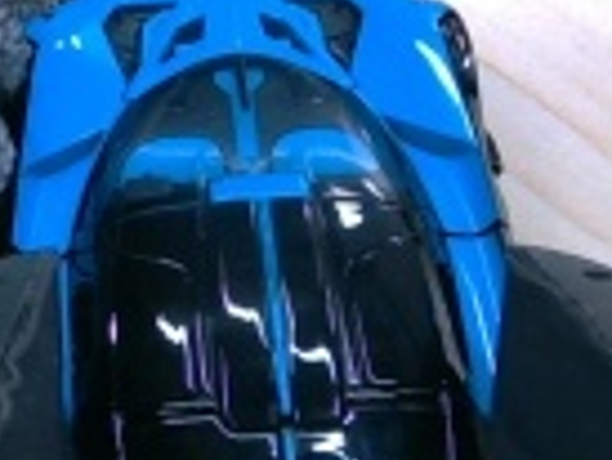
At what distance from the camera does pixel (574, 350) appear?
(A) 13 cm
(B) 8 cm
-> (B)
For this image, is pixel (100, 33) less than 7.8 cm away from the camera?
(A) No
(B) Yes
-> (A)
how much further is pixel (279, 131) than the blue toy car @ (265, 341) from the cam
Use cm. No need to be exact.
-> 3 cm.
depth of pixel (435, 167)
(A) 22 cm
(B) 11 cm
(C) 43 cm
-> (B)
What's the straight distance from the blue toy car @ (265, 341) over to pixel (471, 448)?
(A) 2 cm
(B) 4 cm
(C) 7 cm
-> (A)
